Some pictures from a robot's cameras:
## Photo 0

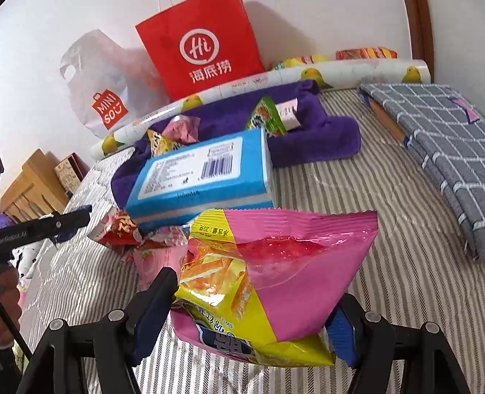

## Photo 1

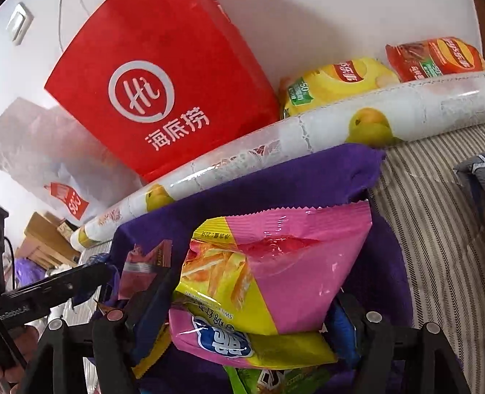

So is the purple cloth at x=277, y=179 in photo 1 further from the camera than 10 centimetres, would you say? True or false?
True.

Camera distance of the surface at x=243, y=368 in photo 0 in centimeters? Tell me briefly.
Looks like 13.0 centimetres.

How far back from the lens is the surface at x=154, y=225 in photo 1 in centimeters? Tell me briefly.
Around 27.9 centimetres.

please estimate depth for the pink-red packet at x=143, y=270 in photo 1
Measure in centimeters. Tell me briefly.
19.7 centimetres or so.

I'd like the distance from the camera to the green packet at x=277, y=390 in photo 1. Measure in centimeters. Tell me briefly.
Approximately 8.4 centimetres.

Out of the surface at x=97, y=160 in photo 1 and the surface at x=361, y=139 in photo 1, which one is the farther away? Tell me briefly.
The surface at x=97, y=160 in photo 1, by depth.

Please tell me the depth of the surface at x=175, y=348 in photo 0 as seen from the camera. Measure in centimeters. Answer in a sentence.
It's about 15.4 centimetres away.

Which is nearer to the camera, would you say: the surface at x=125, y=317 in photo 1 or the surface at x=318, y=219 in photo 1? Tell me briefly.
Closer: the surface at x=125, y=317 in photo 1

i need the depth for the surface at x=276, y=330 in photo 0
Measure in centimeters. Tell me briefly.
Looks like 7.7 centimetres.

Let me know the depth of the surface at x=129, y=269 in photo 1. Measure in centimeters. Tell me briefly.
Depth: 20.0 centimetres.

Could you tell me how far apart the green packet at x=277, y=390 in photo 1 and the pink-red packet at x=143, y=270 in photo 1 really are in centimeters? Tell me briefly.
Close to 16.6 centimetres.

